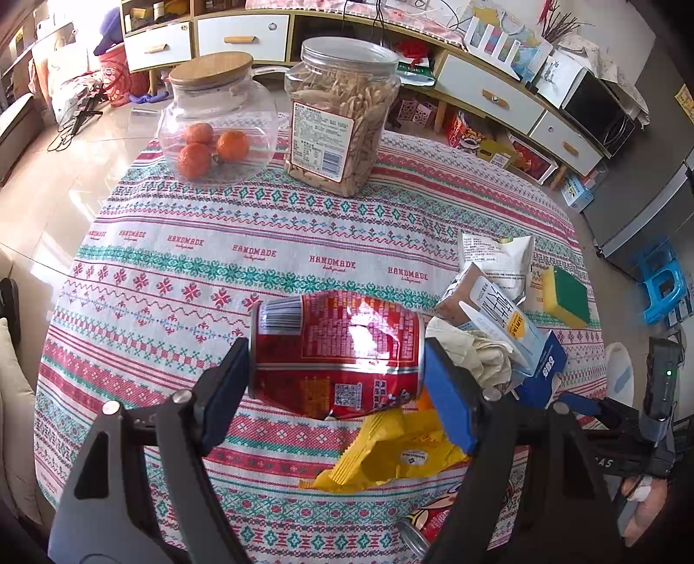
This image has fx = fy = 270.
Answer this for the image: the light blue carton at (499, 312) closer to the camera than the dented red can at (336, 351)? No
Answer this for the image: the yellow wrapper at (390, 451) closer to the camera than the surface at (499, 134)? Yes
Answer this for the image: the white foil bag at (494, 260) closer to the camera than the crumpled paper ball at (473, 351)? No
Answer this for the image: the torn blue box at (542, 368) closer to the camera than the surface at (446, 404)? No
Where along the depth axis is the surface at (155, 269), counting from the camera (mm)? Roughly 207 mm from the viewpoint.
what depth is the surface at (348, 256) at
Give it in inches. About 9.5 in from the camera.
